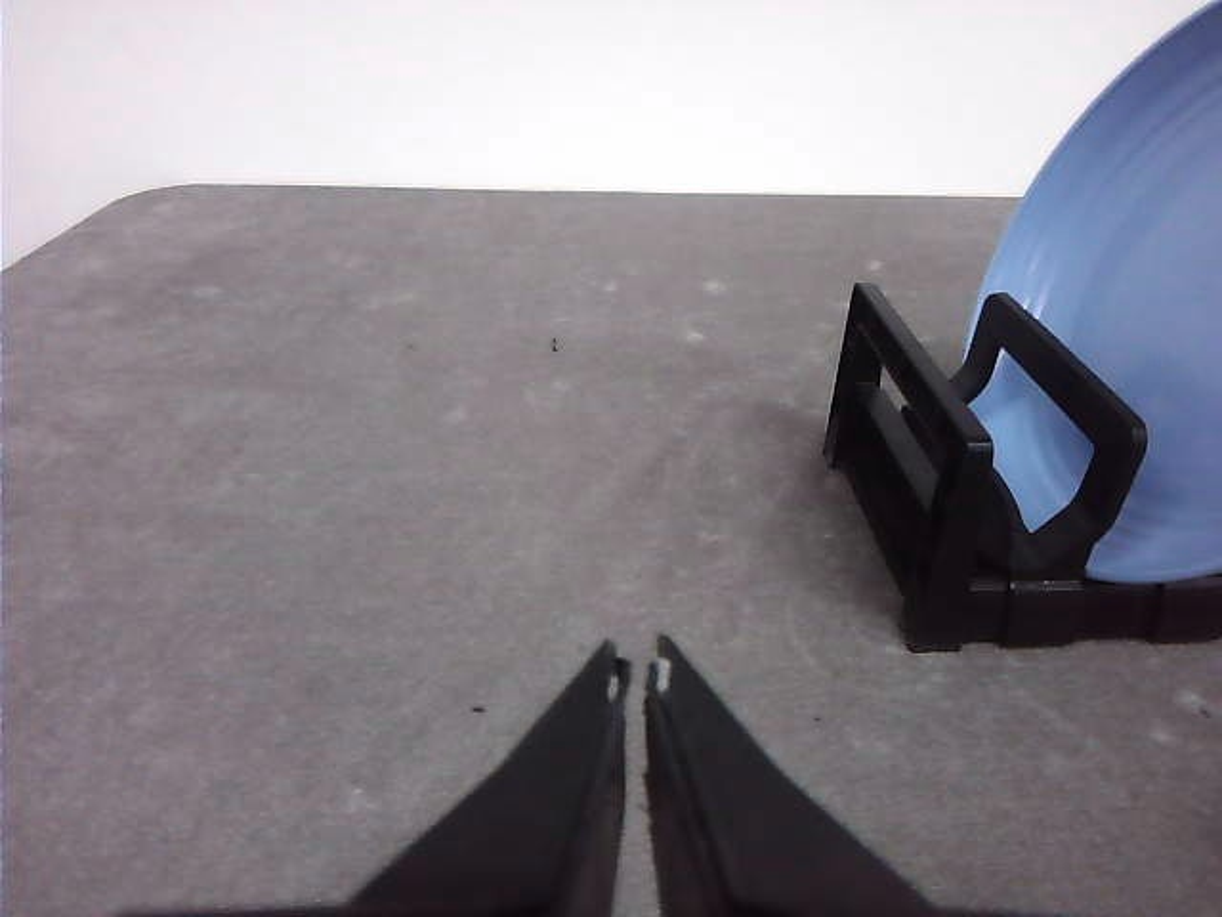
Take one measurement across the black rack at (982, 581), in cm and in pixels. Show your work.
True size ≈ 12.3 cm
Edges: (1015, 304), (1028, 644)
Size in the image = √((1028 − 1015)² + (644 − 304)²) = 340 px
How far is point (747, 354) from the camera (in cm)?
46.3
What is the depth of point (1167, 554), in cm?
26.1
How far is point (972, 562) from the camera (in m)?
0.264
